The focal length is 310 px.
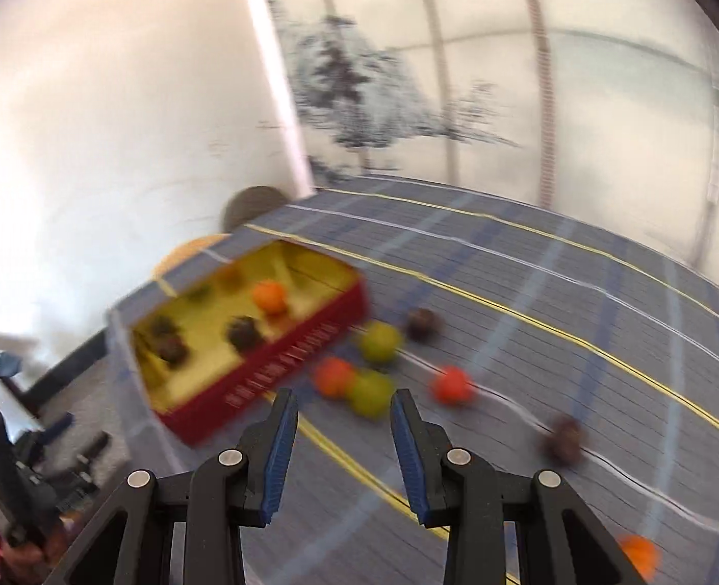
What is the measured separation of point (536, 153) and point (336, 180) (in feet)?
3.878

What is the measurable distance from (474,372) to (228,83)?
1.846m

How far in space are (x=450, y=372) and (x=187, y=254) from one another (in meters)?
1.059

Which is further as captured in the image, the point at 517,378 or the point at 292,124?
the point at 292,124

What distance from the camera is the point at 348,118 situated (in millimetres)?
1380

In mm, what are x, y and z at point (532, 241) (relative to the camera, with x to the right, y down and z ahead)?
(256, -79, 413)

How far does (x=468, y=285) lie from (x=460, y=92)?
93.1cm

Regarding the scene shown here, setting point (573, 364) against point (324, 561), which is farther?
point (573, 364)

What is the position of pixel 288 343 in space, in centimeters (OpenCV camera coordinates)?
(-6.1, 4.4, 26.2)

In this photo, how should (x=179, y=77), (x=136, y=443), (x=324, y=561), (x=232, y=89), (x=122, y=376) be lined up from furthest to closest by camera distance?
(x=232, y=89), (x=179, y=77), (x=122, y=376), (x=136, y=443), (x=324, y=561)

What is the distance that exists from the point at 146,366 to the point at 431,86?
125.3cm

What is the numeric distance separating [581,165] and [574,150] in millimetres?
42

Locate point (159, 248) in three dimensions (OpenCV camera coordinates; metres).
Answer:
(-1.081, -0.263, 1.455)

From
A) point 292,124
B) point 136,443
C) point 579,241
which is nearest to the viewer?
point 136,443

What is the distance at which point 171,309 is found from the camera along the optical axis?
1.107 ft

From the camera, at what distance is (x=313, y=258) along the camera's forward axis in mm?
370

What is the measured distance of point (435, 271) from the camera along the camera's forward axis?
381 millimetres

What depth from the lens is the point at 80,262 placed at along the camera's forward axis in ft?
3.743

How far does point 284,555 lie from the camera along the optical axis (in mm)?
145

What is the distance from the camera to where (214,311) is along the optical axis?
38.3 cm

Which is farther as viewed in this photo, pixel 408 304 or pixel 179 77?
pixel 179 77

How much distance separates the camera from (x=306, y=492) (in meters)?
0.184

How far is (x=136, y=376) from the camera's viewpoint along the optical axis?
0.300 meters
